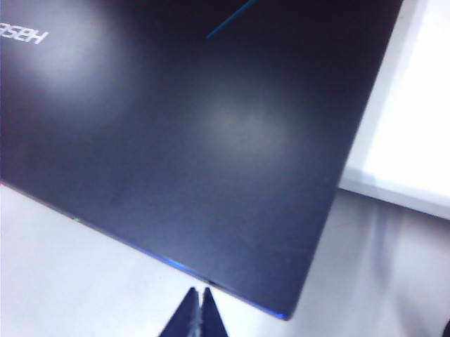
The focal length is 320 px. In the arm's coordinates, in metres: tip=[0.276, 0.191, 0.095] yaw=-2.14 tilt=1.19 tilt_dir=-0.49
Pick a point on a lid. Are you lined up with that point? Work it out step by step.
Lid: at (210, 140)
Spot straight below the gripper: (199, 291)
Gap right in the picture ~ 0.003 m
Gap up in the picture ~ 0.049 m
Picture right, in the arm's axes = (cos(yaw), sin(yaw)) = (cos(-2.14), sin(-2.14)) = (-0.539, -0.842)
Picture up, in the arm's axes = (-sin(yaw), cos(yaw)) = (0.842, -0.539)
Move = gap right * picture right + gap up * picture up = 0.003 * (-0.539, -0.842) + 0.049 * (0.842, -0.539) = (0.040, -0.029) m
Goal = tip + move = (0.276, 0.191) + (0.040, -0.029) = (0.316, 0.162) m
Distance to move = sqrt(0.040**2 + (-0.029)**2) = 0.049 m
Lined up (within 0.02 m)? 0.049 >= 0.02, so no
